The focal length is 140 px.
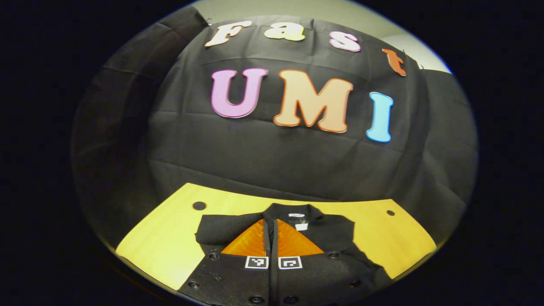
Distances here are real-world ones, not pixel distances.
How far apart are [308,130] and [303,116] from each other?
0.072 m

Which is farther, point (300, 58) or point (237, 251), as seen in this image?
point (300, 58)

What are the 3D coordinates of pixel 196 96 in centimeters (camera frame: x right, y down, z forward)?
(-41.5, -35.4, 60.7)

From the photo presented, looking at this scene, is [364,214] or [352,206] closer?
[364,214]

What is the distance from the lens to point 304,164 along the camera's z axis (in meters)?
0.590

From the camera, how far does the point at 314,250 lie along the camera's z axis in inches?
2.68

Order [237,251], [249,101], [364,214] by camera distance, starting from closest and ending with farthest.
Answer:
[237,251] → [364,214] → [249,101]

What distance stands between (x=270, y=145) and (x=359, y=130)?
1.387 feet

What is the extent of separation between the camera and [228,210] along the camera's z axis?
15.31 inches

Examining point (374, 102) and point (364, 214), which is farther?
point (374, 102)

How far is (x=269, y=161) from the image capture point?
0.612 metres

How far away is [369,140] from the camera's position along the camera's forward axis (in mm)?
518

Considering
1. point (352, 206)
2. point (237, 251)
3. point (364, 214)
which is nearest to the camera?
point (237, 251)

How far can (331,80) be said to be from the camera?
0.504 m

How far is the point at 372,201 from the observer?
488 mm

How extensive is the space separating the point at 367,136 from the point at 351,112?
0.147 m

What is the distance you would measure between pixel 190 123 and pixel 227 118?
23.4cm

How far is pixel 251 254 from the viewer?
2.59 inches

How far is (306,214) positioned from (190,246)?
36.5cm

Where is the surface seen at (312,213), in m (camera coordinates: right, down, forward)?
(0.133, 0.224, 0.390)

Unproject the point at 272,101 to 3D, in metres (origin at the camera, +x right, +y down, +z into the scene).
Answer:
(0.003, -0.260, 0.566)

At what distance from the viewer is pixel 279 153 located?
59.9 cm

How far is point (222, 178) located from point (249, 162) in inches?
7.05
